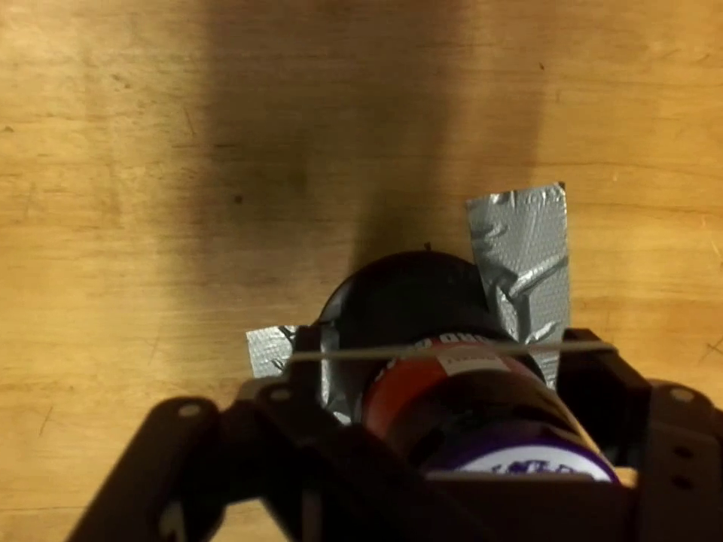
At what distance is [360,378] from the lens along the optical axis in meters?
0.222

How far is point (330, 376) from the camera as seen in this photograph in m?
0.264

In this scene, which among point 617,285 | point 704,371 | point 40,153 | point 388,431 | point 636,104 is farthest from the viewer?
point 704,371

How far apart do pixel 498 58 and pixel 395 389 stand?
151 millimetres

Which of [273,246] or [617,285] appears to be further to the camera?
[617,285]

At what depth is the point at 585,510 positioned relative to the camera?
0.090 m

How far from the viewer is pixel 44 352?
0.848ft

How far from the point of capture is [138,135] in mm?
234

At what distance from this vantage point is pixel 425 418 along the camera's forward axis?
0.169 metres

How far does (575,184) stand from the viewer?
0.871 ft

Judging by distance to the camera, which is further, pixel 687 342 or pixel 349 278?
pixel 687 342

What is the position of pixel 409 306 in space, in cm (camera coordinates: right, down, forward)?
(2.0, 1.5, 23.9)

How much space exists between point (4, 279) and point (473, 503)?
241mm

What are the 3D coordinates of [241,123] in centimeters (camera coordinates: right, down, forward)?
(-5.2, -6.4, 23.7)

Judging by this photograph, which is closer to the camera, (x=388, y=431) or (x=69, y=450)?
(x=388, y=431)

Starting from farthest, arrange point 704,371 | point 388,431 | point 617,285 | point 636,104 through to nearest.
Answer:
point 704,371 → point 617,285 → point 636,104 → point 388,431

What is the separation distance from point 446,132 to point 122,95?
14.0 cm

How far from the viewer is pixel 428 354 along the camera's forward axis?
19.9 cm

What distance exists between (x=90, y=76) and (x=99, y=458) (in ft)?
0.614

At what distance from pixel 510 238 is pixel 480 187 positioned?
0.030m

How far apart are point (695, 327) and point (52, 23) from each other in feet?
1.101

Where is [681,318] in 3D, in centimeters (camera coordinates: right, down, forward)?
(16.7, 2.5, 29.6)

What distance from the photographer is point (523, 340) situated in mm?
285
